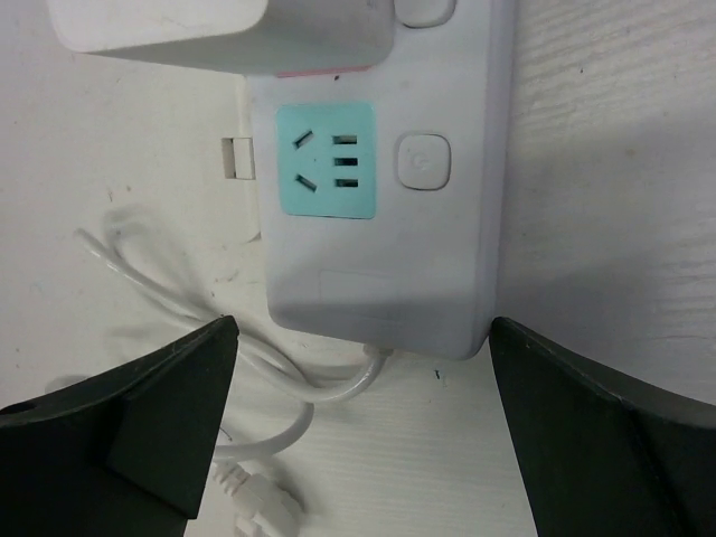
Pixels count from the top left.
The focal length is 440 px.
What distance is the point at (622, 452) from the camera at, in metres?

0.074

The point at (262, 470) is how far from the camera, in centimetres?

23.4

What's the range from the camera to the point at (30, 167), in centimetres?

24.5

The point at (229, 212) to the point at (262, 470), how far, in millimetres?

138

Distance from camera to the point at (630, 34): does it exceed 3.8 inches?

Yes.

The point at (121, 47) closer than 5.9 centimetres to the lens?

No.

